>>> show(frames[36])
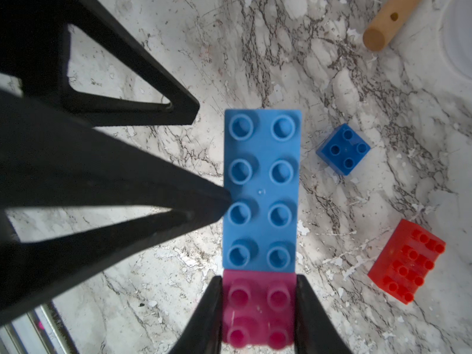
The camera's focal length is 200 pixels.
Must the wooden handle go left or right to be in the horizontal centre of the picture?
Left.
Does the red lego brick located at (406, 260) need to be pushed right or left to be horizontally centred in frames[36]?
Left.
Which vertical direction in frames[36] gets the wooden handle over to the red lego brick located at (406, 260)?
Down.
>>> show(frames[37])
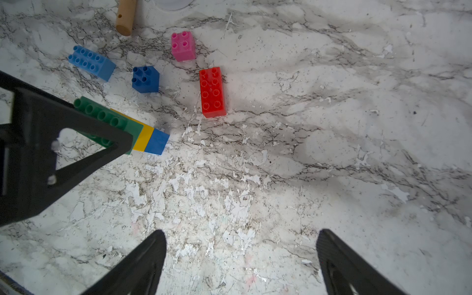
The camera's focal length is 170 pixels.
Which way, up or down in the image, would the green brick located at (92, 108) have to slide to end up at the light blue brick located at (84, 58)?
Up.
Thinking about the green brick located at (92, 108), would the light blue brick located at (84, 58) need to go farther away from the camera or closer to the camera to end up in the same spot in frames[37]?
Closer.
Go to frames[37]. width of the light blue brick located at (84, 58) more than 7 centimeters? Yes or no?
No.
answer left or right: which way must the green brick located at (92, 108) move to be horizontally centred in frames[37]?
Right.
